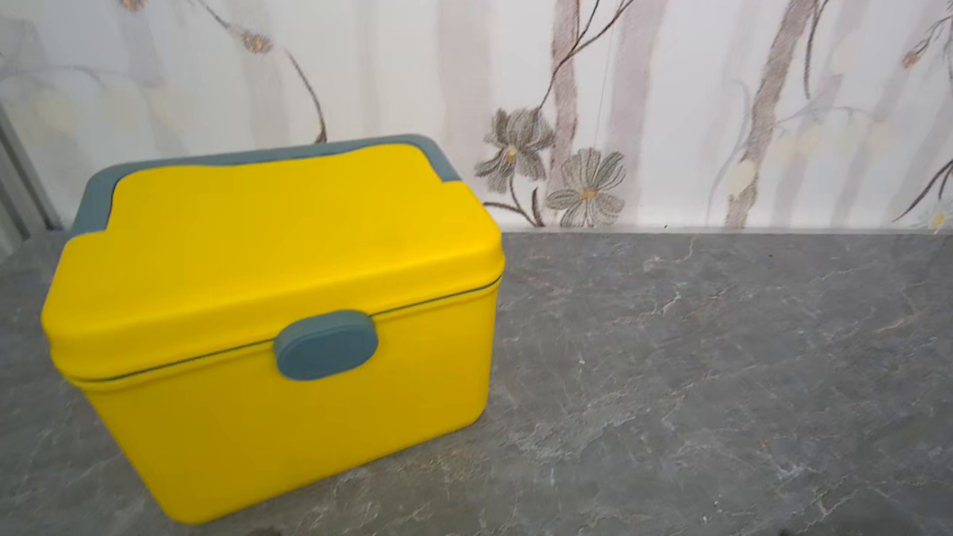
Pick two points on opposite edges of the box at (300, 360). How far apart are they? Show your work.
Actual size ~ 19.8 cm
Edges: (224, 155), (341, 471)
Apparent size = sqrt((341 - 224)**2 + (471 - 155)**2) = 337 px
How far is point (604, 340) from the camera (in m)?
0.440
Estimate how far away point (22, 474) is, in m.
0.301
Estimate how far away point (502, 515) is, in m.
0.312
